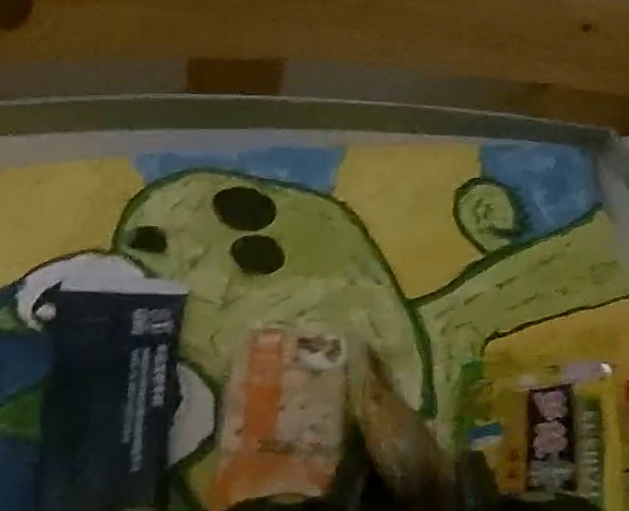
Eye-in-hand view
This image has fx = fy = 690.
> Estimate depth: point column 268, row 435.
Its depth is about 17.5 cm.
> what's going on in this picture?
a few packets, one dark blue, one with an orange stripe and one yellow, are sitting on a painted picture of a green cartoon figure with black spots on its face.
> At what distance from the camera does point column 231, row 22 appear?
It's about 30.1 cm away.
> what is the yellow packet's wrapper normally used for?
it's for holding and protecting whatever is packed inside.
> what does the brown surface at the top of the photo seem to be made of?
wood, by the look of it
> What's the depth of the point @ column 226, row 116 in this frame?
Its depth is about 27.5 cm.
> I need the actual distance from point column 178, row 5 to the point @ column 226, row 116, not the on-screen one.
roughly 6.4 cm
